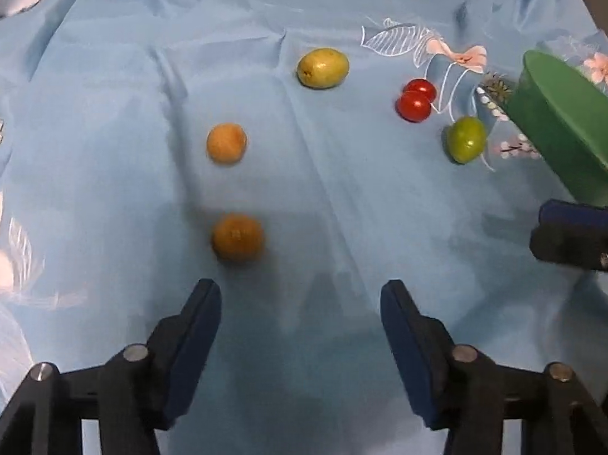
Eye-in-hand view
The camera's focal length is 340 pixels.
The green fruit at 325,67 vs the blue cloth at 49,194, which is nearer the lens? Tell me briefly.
That would be the blue cloth.
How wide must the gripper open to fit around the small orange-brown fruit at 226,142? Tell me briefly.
Approximately 25 millimetres.
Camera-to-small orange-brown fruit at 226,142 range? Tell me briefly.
204 millimetres.
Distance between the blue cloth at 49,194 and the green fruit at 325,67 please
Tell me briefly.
Around 228 millimetres, point to point.
